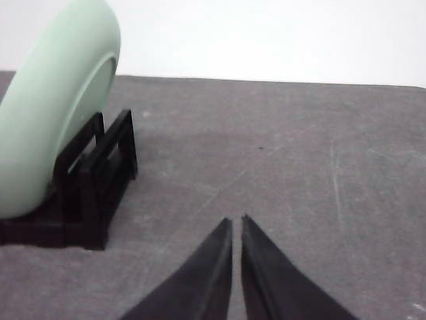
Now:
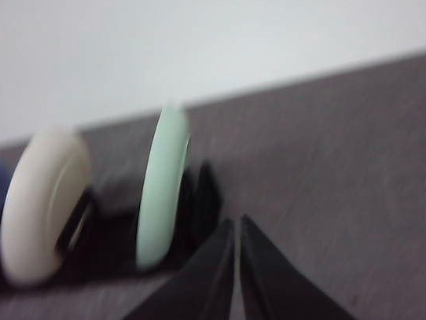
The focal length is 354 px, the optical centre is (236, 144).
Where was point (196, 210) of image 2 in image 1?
[97, 153]
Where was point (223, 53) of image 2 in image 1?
[182, 31]
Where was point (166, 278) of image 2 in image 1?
[26, 244]
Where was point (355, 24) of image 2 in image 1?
[325, 41]
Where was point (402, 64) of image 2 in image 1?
[361, 93]
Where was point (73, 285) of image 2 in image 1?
out of view
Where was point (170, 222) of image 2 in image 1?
[49, 143]
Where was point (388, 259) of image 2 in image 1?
[331, 268]
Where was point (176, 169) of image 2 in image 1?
[81, 71]
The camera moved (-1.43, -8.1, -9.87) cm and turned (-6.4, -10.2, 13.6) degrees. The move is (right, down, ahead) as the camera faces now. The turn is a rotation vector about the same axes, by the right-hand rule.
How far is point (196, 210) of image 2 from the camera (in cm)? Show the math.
Same point in image 1: (97, 153)
Lens distortion: small
With the camera's turn undone = (97, 153) rotated by (6.4, 10.2, -13.6) degrees = (166, 138)
Shift in y = 138 − 210 = -72 px
Pixels from centre = 138 − 144 = -6 px
Depth = (focal length × move down − pixels from centre × move ahead) ÷ shift = (354 × (-8.1) − (-6) × (-9.87)) ÷ (-72) = (-2867.4 − 59.22) ÷ (-72) = -2926.62 ÷ (-72) = 40.6 cm
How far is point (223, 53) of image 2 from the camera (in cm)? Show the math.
Same point in image 1: (182, 31)
Lens distortion: small
With the camera's turn undone = (182, 31) rotated by (6.4, 10.2, -13.6) degrees = (214, -3)
Shift in y = -3 − 53 = -56 px
Pixels from centre = -3 − 144 = -147 px
Depth = (focal length × move down − pixels from centre × move ahead) ÷ shift = (354 × (-8.1) − (-147) × (-9.87)) ÷ (-56) = (-2867.4 − 1450.89) ÷ (-56) = -4318.29 ÷ (-56) = 77.1 cm
